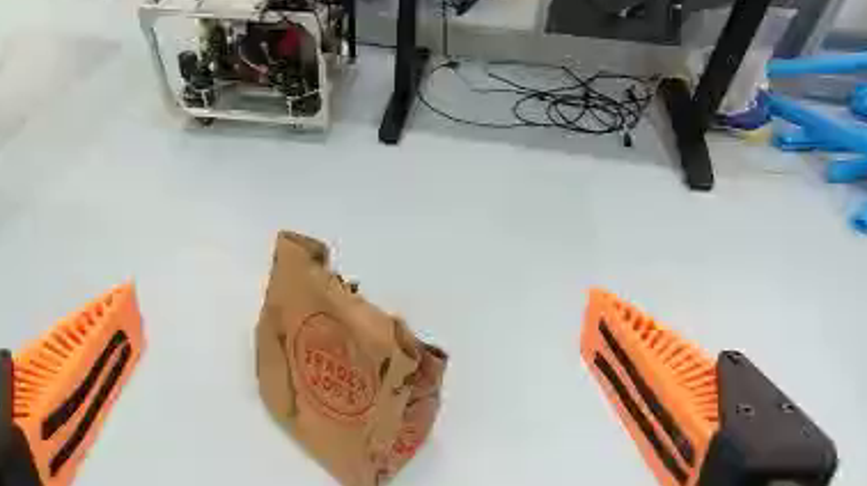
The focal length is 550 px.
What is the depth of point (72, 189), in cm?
145.7
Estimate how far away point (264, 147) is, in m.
1.589
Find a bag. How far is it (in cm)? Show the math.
Location: (347, 367)
Edge pixels: (262, 302), (420, 445)
Apparent size = sqrt((420 - 262)**2 + (445 - 302)**2) = 213 px
Real size ~ 34.4 cm
Depth = focal length * real size / apparent size = 550 * 34.4 / 213 = 88.8 cm
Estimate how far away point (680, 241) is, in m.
1.315
